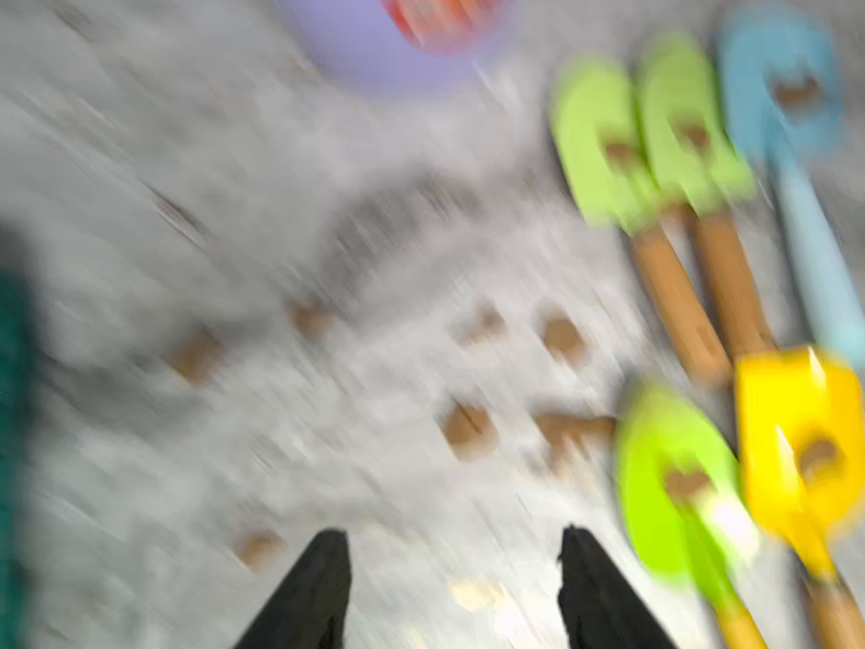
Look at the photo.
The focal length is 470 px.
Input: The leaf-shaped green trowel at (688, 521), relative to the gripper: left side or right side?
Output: right
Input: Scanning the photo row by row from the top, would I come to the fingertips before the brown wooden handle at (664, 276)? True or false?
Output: false
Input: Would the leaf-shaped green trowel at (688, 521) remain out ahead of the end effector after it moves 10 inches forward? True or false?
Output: false
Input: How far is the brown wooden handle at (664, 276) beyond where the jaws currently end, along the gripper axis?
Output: 17.7 centimetres
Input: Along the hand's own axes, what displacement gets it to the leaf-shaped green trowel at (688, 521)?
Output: right by 12.6 centimetres, down by 13.4 centimetres, forward by 11.6 centimetres
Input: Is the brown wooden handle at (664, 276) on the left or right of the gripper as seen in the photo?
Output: right
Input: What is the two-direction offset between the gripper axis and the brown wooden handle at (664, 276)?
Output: right by 11.4 centimetres, down by 2.2 centimetres
